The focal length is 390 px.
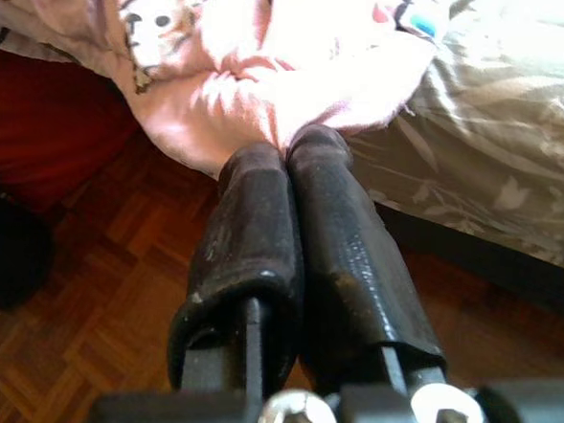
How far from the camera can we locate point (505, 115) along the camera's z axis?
0.383 m

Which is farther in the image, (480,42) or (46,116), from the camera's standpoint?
(46,116)

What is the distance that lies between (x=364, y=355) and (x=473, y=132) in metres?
0.386

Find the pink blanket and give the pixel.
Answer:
(287,65)

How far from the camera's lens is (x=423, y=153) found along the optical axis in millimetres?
434

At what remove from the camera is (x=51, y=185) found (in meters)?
0.870

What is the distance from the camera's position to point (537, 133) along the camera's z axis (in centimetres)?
37.4

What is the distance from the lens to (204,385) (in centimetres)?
6.8

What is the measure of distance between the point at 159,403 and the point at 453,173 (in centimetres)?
44.4

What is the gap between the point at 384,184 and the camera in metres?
0.516

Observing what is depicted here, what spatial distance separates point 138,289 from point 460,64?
2.435 feet

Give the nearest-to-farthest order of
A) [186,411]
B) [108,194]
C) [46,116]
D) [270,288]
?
[186,411] < [270,288] < [46,116] < [108,194]

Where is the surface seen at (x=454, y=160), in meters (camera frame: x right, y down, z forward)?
(0.189, -0.056, 0.422)

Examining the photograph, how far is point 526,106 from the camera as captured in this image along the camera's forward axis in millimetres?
376

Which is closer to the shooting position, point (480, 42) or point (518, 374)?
point (480, 42)

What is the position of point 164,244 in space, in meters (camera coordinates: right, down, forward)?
(-0.267, 0.075, 0.864)

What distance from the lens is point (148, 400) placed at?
0.051 meters

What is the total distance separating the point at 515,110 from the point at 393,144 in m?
0.125
